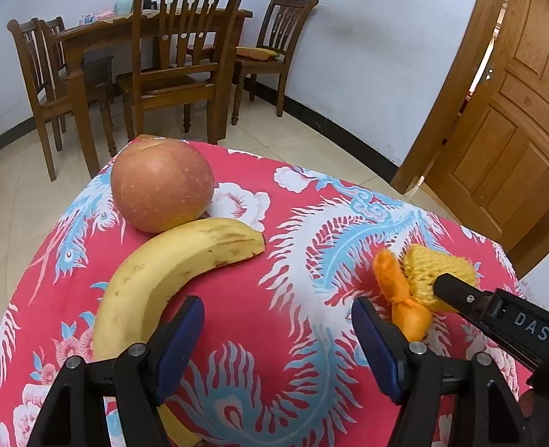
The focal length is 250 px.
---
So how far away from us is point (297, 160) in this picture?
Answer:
52.2in
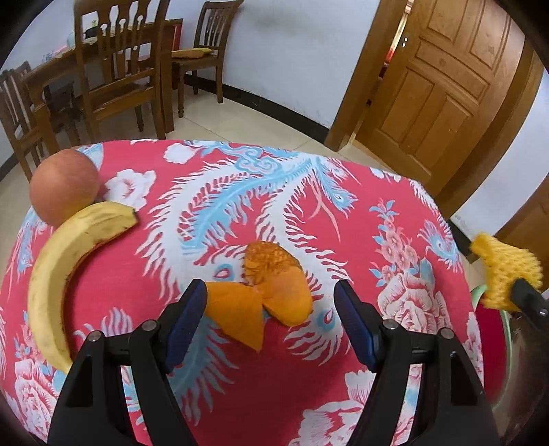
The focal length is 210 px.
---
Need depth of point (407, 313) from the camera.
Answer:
6.0in
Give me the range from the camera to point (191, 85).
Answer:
62.6in
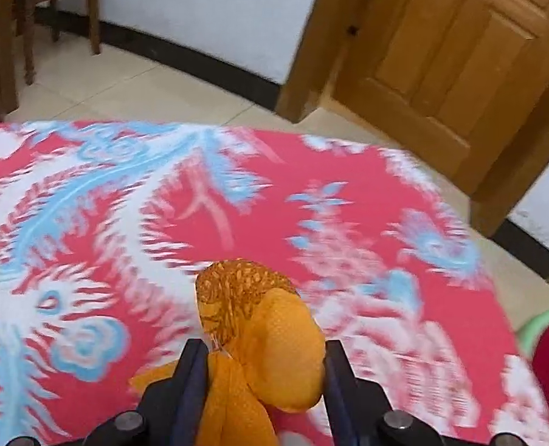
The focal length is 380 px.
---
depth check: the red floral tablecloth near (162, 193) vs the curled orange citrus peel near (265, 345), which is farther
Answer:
The red floral tablecloth
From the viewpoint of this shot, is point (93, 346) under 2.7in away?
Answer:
No
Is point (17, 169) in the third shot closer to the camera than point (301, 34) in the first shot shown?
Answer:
Yes
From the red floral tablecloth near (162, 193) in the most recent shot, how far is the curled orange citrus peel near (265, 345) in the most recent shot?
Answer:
6.1in
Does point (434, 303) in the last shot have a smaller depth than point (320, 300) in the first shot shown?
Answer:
No
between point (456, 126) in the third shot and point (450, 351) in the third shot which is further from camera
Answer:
Point (456, 126) in the third shot
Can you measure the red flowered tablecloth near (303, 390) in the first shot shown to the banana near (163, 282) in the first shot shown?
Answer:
4.1in
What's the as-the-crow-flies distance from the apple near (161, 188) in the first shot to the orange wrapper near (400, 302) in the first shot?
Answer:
6.7in
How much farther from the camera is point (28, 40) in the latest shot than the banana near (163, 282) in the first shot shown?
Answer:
39.0in
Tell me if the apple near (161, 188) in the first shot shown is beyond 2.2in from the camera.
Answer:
Yes
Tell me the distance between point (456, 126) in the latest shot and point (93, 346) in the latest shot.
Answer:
61.6in
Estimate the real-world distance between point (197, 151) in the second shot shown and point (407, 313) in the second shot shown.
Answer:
10.7in
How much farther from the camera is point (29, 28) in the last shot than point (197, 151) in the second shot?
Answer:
33.7in
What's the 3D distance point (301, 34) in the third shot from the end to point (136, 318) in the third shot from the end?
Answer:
71.9in
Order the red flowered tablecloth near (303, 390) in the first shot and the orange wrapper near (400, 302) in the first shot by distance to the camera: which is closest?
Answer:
The red flowered tablecloth
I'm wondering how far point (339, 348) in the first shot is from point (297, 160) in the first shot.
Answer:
49.6in
